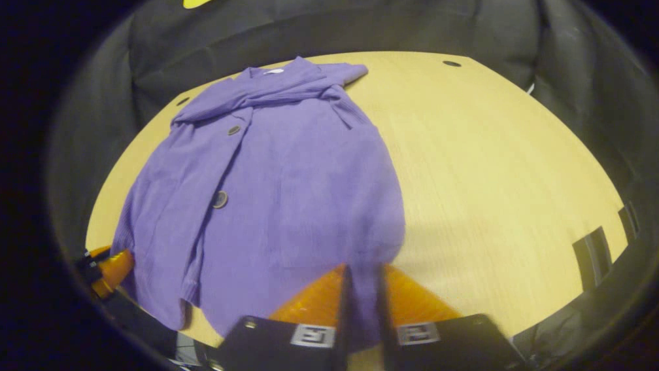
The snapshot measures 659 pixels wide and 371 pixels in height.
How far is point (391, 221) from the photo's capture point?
0.543 feet

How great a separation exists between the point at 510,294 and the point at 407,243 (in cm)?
10.8

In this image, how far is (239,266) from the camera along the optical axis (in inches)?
6.20

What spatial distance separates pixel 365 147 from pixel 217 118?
11.43 inches

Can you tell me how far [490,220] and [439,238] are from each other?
0.188 feet

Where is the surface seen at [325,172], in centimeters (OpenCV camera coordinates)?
(-0.4, -1.5, 20.8)

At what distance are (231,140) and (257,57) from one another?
0.539 meters

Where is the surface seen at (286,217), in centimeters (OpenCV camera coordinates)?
(-3.9, 3.2, 18.2)

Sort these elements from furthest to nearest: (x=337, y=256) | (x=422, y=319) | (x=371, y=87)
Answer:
(x=371, y=87) → (x=337, y=256) → (x=422, y=319)

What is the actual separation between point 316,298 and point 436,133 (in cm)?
24.1

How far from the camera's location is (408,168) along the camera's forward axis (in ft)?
0.665

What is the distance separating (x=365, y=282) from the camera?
0.447ft

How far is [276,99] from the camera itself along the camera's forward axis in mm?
307

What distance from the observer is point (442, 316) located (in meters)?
0.069

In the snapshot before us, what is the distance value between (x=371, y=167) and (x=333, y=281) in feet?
0.416

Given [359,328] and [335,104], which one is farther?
[335,104]

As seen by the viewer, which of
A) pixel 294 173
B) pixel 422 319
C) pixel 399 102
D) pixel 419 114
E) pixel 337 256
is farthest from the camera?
pixel 399 102

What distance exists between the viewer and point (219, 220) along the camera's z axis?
191mm

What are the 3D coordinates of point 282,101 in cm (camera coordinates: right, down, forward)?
(-8.1, -15.3, 31.0)

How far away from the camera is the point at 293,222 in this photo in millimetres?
178

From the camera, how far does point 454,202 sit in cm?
16.7

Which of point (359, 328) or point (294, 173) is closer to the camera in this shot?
point (359, 328)

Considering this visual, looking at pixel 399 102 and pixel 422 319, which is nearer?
pixel 422 319
